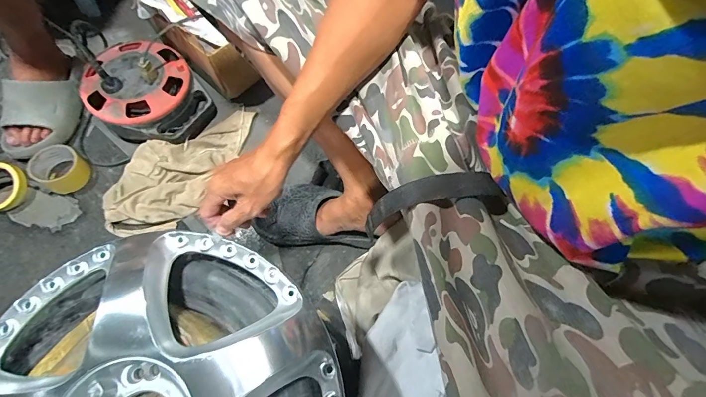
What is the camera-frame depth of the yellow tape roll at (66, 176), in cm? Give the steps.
Edges: (39, 151), (78, 190)
Real span across the line of sight ≈ 10.8 cm
Apparent span = √((78 − 39)² + (190 − 151)²) = 55 px
Focal length ≈ 360 px
Distance = focal length × real span ÷ apparent span = 360 × 10.8 ÷ 55 = 70.7 cm
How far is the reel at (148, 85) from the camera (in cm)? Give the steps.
Edges: (80, 98), (211, 98)
Real span across the line of sight ≈ 26.3 cm
Apparent span = 211 − 80 = 131 px
Distance = focal length × real span ÷ apparent span = 360 × 26.3 ÷ 131 = 72.3 cm
